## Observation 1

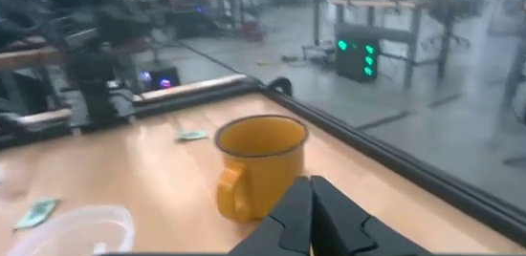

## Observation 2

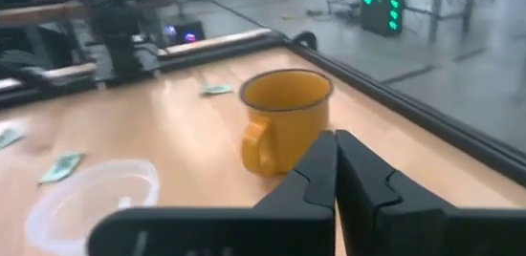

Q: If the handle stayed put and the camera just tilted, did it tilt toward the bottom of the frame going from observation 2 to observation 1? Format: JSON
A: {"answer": "no"}
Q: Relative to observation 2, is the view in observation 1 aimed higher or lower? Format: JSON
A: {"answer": "higher"}
